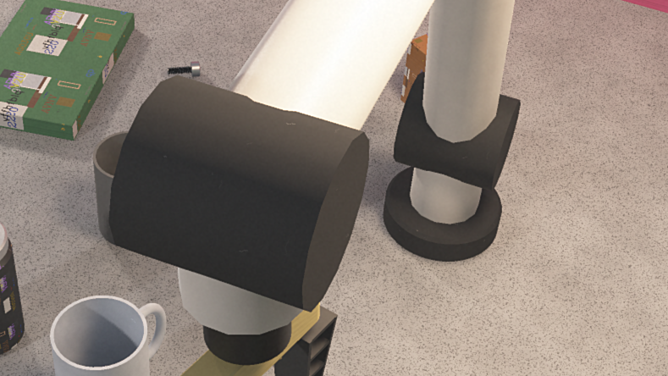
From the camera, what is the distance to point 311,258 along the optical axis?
0.598 meters

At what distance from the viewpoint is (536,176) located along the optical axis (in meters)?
1.422

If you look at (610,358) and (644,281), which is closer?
(610,358)

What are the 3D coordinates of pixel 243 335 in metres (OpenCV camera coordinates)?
(-0.051, 0.082, 0.676)

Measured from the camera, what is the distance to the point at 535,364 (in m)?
1.219

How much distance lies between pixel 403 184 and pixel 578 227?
20.6 centimetres

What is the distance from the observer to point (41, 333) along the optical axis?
120.2 cm

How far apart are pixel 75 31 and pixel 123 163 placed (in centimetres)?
95.7

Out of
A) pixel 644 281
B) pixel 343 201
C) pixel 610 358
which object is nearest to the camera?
pixel 343 201

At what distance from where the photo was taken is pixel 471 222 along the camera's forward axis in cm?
130.9

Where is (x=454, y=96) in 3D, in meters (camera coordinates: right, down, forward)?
(0.115, -0.087, 1.155)

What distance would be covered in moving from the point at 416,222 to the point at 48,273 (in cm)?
39.2

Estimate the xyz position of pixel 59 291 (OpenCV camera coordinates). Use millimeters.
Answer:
(-281, 106, 1242)

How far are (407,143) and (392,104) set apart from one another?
0.271m

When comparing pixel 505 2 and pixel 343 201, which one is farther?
pixel 505 2

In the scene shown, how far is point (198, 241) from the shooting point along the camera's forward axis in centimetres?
60.4

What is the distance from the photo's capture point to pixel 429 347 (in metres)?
1.225

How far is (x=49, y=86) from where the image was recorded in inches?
56.58

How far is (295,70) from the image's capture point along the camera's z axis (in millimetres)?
648

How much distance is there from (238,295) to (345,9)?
0.565 ft

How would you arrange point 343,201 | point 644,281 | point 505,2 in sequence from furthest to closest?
point 644,281 → point 505,2 → point 343,201

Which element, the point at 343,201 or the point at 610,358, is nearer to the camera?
the point at 343,201

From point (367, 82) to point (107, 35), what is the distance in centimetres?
90.5
